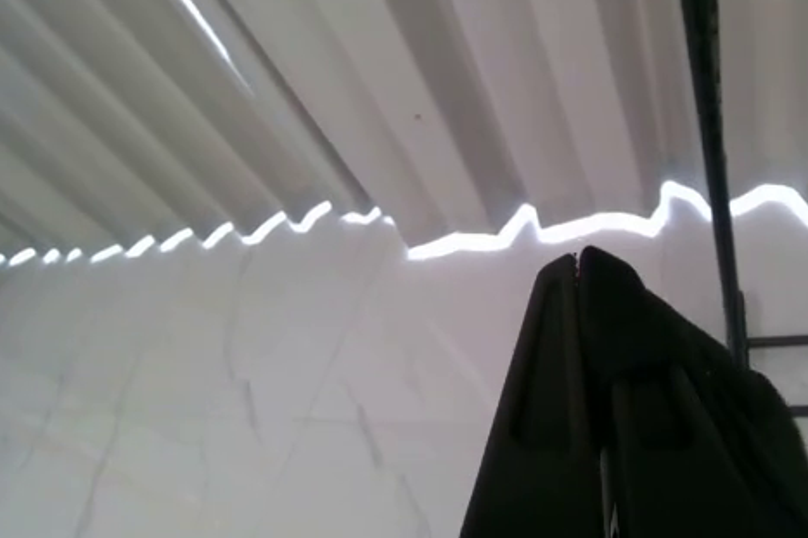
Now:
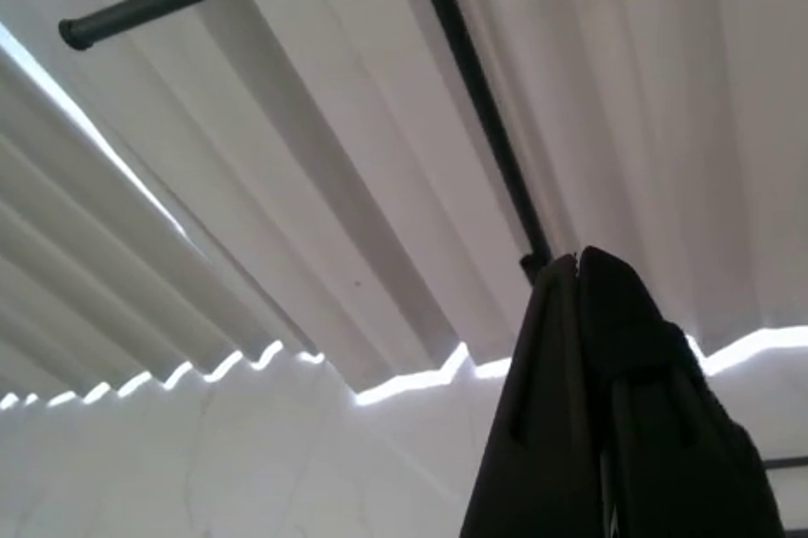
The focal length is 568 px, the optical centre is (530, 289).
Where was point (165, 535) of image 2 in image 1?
[205, 385]
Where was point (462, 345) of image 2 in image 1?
[527, 207]
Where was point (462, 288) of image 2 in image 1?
[534, 132]
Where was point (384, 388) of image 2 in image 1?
[438, 244]
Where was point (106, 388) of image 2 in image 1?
[150, 242]
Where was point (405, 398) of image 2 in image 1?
[459, 259]
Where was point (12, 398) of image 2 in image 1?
[55, 253]
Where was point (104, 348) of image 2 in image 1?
[148, 201]
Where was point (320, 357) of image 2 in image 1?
[374, 213]
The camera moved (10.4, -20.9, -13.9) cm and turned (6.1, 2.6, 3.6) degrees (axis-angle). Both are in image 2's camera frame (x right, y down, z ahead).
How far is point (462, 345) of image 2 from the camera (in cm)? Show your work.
Same point in image 1: (527, 207)
Lens distortion: small
With the camera's turn undone = (527, 207) rotated by (-6.1, -2.6, -3.6) degrees = (498, 269)
Shift in y = 269 − 345 = -76 px
Pixels from centre = 269 − 289 = -20 px
Depth = (focal length × move down − pixels from centre × move ahead) ÷ shift = (568 × (-20.9) − (-20) × (-13.9)) ÷ (-76) = (-11871.2 − 278) ÷ (-76) = -12149.2 ÷ (-76) = 159.9 cm
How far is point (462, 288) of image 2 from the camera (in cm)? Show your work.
Same point in image 1: (534, 132)
Lens distortion: small
With the camera's turn undone = (534, 132) rotated by (-6.1, -2.6, -3.6) degrees = (501, 196)
Shift in y = 196 − 288 = -92 px
Pixels from centre = 196 − 289 = -93 px
Depth = (focal length × move down − pixels from centre × move ahead) ÷ shift = (568 × (-20.9) − (-93) × (-13.9)) ÷ (-92) = (-11871.2 − 1292.7) ÷ (-92) = -13163.9 ÷ (-92) = 143.1 cm
